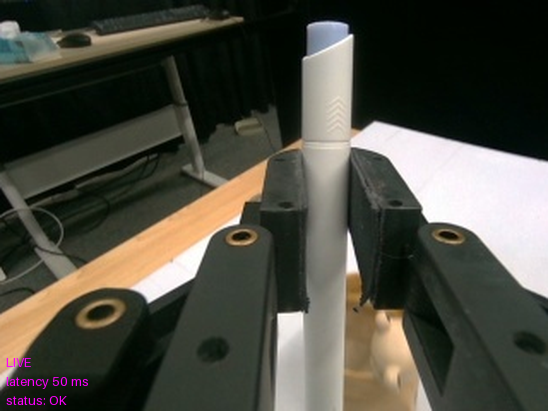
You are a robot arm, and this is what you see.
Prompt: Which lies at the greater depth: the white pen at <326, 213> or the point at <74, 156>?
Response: point at <74, 156>

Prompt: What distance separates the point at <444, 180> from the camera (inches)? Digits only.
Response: 17.8

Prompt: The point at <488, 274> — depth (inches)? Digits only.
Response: 2.4

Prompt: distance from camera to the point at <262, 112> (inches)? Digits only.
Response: 99.9

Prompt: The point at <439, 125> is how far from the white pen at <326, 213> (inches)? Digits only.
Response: 31.5

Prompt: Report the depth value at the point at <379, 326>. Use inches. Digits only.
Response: 7.0

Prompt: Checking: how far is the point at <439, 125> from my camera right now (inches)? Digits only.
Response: 31.4

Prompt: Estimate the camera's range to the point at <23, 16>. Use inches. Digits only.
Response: 52.0

